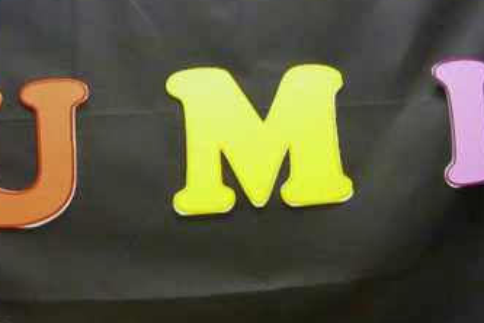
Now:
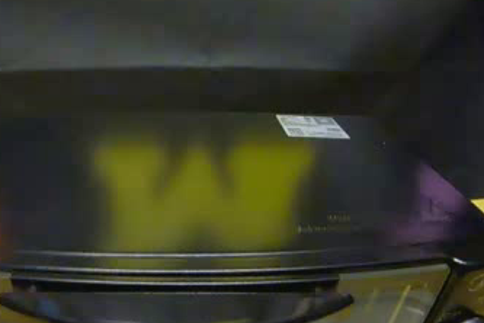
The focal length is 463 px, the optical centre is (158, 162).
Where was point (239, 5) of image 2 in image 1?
[284, 242]
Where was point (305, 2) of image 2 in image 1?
[332, 232]
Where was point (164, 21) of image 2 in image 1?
[234, 259]
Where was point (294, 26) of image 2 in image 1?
[324, 251]
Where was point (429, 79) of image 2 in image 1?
[427, 267]
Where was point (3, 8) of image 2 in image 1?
[118, 252]
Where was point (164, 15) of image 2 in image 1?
[234, 254]
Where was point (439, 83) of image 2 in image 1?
[435, 269]
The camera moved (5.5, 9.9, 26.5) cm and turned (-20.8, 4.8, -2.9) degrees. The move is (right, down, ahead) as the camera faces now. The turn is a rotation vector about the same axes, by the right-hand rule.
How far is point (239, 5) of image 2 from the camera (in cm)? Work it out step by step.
Match in image 1: (284, 242)
Lens distortion: too large to triangulate
Estimated depth ~ 53.8 cm
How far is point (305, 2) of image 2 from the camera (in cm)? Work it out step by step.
Match in image 1: (332, 232)
Lens distortion: too large to triangulate
Estimated depth ~ 54.1 cm
